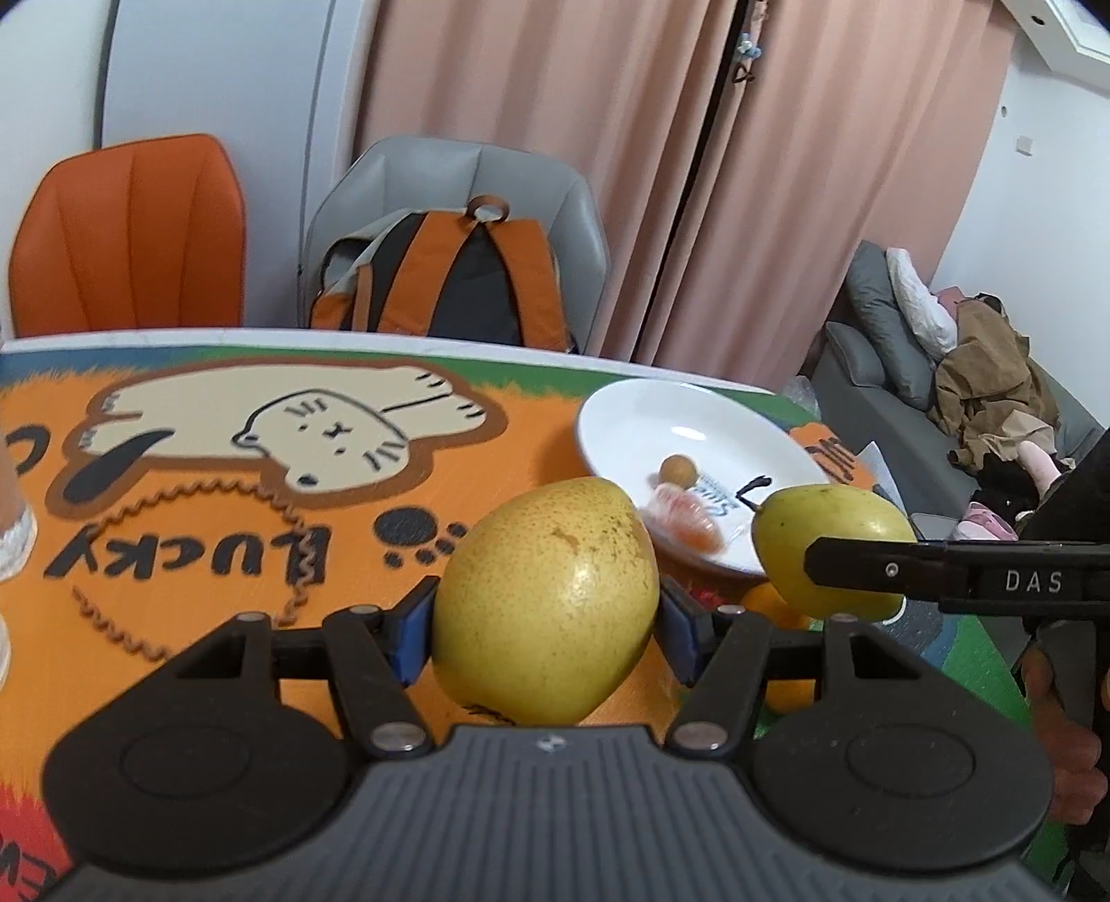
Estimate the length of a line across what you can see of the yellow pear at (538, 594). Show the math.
True size ≈ 5.4 cm
Edge pixels: (446, 567), (652, 629)
Apparent size = √((652 − 446)² + (629 − 567)²) = 215 px
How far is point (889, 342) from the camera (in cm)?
171.0
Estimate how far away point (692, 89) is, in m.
1.192
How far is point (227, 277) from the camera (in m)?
0.749
